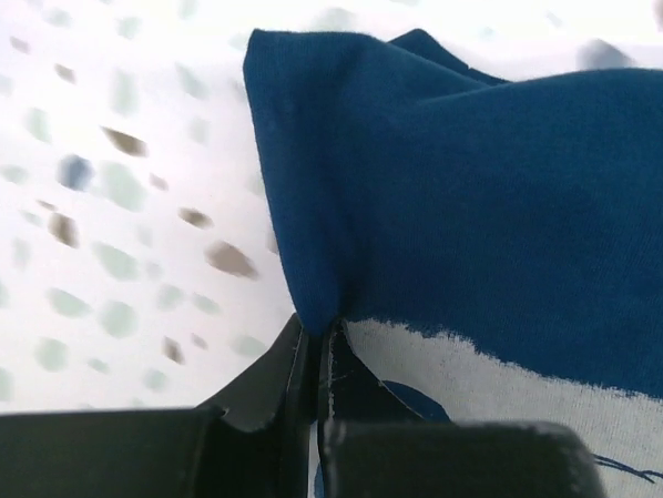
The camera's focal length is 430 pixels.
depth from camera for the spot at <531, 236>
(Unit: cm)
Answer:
13.4 cm
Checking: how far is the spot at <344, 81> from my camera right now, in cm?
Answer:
14.1 cm
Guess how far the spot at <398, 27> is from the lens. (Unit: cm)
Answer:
14.0 cm
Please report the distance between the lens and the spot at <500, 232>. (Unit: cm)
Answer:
13.7 cm
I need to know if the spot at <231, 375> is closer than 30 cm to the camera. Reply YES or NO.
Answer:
YES
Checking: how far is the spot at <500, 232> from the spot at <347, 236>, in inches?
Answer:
2.0 in
